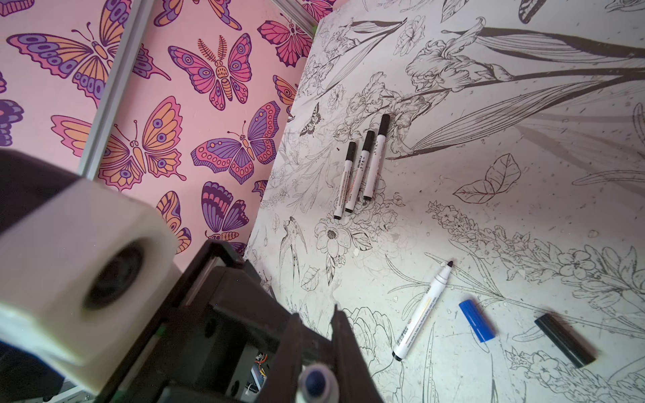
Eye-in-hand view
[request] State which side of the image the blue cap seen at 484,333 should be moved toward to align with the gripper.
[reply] left
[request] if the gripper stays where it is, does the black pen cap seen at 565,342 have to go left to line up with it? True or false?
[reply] true
